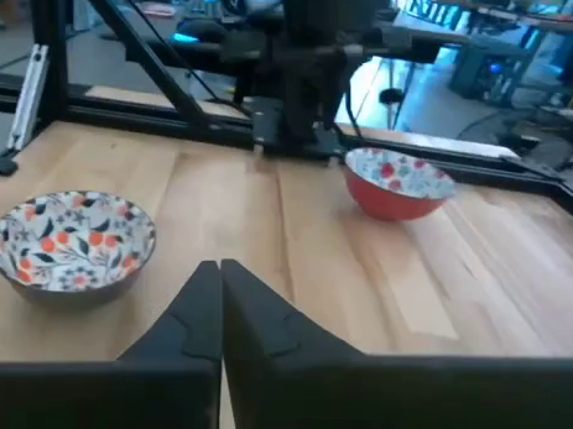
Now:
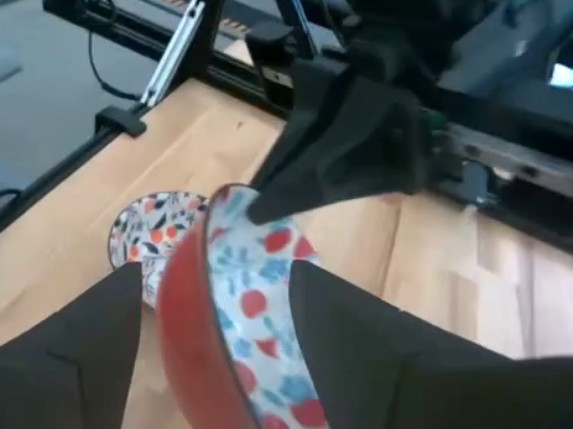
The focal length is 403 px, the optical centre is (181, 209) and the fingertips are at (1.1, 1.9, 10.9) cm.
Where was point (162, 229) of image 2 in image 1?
[52, 236]
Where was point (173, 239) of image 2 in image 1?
[67, 244]
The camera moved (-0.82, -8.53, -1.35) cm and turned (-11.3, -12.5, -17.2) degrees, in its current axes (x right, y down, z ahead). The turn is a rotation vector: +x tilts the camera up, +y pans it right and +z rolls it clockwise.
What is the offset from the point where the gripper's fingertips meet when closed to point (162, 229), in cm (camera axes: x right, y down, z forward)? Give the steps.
Match in image 1: (52, 236)
Lens distortion: small
Corrected for the turn = (52, 236) rotated by (11.3, 12.5, 17.2) degrees = (151, 132)
Shift in y = 132 - 229 = -97 px
Pixels from centre = 132 - 209 = -77 px
Depth = (focal length * move down - pixels from centre * move ahead) / shift = (403 * (-8.53) - (-77) * (-1.35)) / (-97) = (-3437.59 - 103.95) / (-97) = -3541.54 / (-97) = 36.5 cm
Right of the camera = (x - centre x) * depth / focal length = (162 - 181) * 36.5 / 403 = -1.7 cm
Down from the camera = (y - centre y) * depth / focal length = (229 - 209) * 36.5 / 403 = 1.8 cm
From the fingertips = (right, down, depth) - fingertips = (-1.7, 1.8, 36.5) - (1.1, 1.9, 10.9) = (-2.8, -0.1, 25.6) cm
Between the fingers? no
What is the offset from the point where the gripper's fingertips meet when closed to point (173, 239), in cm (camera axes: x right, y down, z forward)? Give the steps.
Match in image 1: (67, 244)
Lens distortion: small
Corrected for the turn = (67, 244) rotated by (11.3, 12.5, 17.2) degrees = (163, 144)
Shift in y = 144 - 239 = -95 px
Pixels from centre = 144 - 209 = -65 px
Depth = (focal length * move down - pixels from centre * move ahead) / shift = (403 * (-8.53) - (-65) * (-1.35)) / (-95) = (-3437.59 - 87.75) / (-95) = -3525.34 / (-95) = 37.1 cm
Right of the camera = (x - centre x) * depth / focal length = (173 - 181) * 37.1 / 403 = -0.7 cm
Down from the camera = (y - centre y) * depth / focal length = (239 - 209) * 37.1 / 403 = 2.8 cm
From the fingertips = (right, down, depth) - fingertips = (-0.7, 2.8, 37.1) - (1.1, 1.9, 10.9) = (-1.8, 0.9, 26.2) cm
Between the fingers? no
